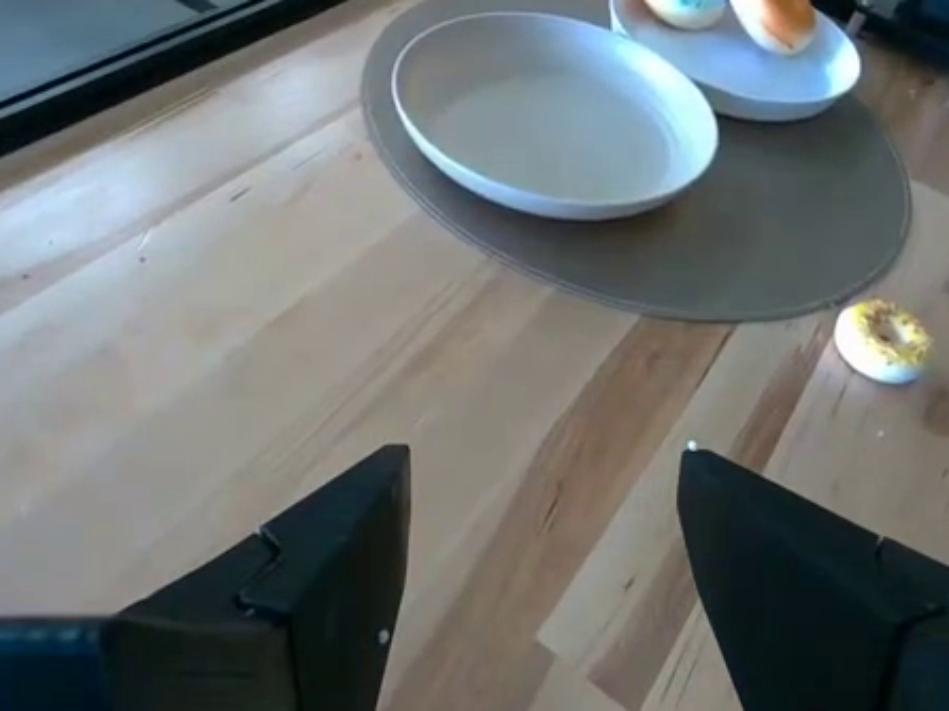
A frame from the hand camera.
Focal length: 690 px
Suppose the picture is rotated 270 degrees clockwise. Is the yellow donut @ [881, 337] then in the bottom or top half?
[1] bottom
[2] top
2

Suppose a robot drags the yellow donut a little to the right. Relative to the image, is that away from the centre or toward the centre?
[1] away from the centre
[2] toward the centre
1

